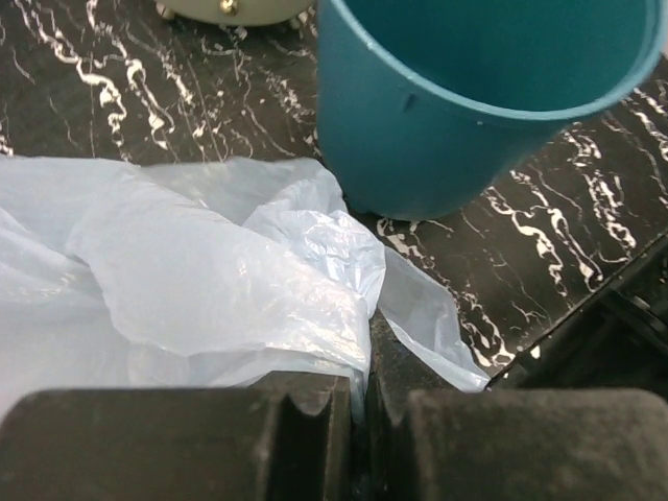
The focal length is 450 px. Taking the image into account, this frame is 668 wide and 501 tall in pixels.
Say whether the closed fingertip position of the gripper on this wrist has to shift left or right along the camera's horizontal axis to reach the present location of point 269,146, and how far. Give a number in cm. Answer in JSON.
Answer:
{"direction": "left", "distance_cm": 8.1}

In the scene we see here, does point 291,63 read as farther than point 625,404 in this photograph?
Yes

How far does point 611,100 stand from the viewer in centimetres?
25.6

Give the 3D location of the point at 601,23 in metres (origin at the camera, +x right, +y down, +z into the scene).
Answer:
(0.209, -0.177, 0.335)

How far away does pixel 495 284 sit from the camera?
51.3 cm

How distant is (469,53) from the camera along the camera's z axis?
1.554 feet

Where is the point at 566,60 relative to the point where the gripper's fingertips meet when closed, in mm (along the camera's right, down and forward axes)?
(189, -181, 219)

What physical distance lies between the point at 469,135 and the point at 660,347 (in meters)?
0.158

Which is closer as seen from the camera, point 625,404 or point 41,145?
point 625,404

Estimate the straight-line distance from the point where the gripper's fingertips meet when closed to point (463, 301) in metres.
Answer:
0.382

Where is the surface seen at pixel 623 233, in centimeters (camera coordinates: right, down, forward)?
(37.3, -2.2, 55.1)

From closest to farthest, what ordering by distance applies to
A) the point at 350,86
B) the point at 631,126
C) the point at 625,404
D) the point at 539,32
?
1. the point at 625,404
2. the point at 350,86
3. the point at 539,32
4. the point at 631,126

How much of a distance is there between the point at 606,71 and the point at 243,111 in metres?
0.379

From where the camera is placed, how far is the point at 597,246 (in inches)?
21.30

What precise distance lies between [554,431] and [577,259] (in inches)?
22.77

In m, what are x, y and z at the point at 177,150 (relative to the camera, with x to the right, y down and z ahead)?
(-0.172, -0.111, 0.516)

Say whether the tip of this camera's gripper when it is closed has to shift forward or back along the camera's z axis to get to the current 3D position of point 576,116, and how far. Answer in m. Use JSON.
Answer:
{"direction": "forward", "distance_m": 0.103}

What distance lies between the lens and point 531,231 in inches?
21.12

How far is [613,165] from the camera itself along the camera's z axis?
577mm

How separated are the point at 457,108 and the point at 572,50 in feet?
0.629

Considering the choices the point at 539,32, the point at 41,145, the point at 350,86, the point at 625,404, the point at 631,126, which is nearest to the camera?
the point at 625,404

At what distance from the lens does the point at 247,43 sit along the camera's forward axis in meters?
0.563

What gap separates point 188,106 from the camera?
20.93 inches

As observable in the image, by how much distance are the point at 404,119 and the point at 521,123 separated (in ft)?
0.243

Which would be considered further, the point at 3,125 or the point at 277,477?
the point at 3,125

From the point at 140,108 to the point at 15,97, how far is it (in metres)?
0.128

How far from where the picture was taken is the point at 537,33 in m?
0.401
